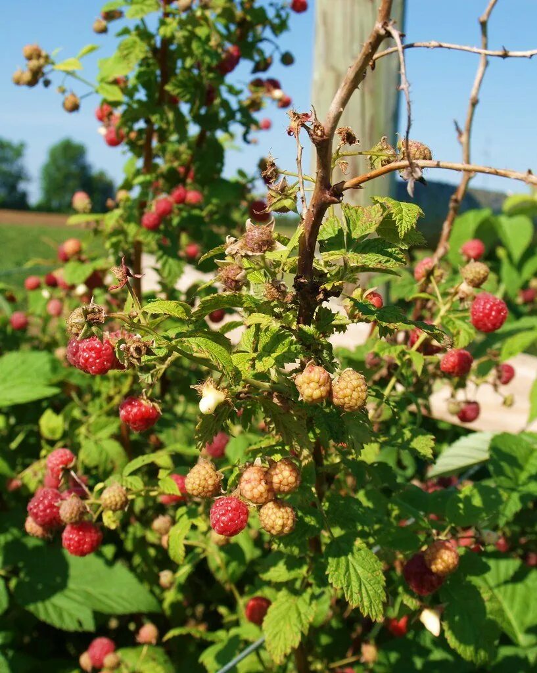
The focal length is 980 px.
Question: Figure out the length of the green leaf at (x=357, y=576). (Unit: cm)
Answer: Looks like 4.5 cm.

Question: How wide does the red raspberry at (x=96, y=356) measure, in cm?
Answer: That'd be about 1.7 cm.

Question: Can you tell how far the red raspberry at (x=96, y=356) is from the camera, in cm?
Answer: 44.0 cm, roughly.

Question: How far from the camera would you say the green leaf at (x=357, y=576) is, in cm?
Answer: Approximately 47.8 cm.

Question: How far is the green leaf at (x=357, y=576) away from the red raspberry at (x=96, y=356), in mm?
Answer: Roughly 166 mm in a straight line.

